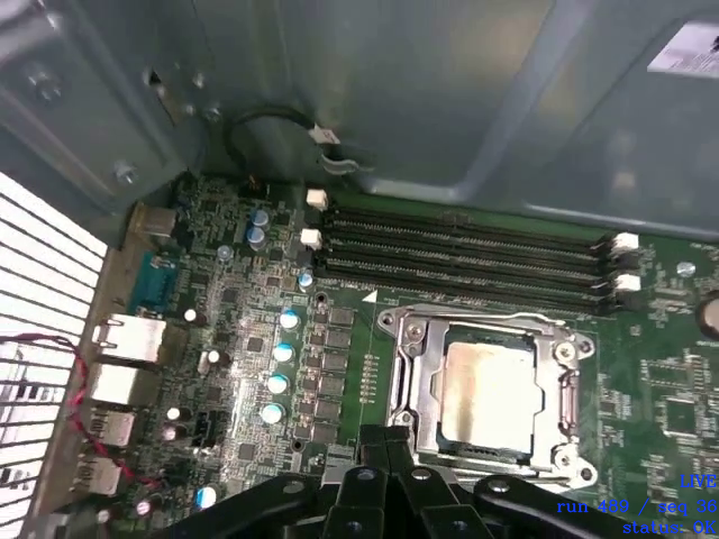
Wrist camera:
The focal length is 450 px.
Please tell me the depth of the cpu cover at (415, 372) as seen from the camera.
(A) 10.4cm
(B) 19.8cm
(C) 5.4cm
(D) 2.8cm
B
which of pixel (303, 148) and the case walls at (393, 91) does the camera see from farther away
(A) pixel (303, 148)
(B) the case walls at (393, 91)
A
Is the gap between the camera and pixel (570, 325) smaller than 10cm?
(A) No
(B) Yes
A
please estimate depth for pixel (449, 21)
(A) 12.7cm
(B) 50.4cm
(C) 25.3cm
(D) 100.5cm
A
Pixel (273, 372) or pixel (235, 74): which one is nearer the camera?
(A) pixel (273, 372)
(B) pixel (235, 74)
B
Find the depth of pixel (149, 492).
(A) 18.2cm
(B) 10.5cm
A
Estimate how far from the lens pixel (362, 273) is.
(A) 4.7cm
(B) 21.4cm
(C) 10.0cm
B
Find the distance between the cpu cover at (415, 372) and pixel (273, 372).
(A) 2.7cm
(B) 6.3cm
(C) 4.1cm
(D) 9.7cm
B
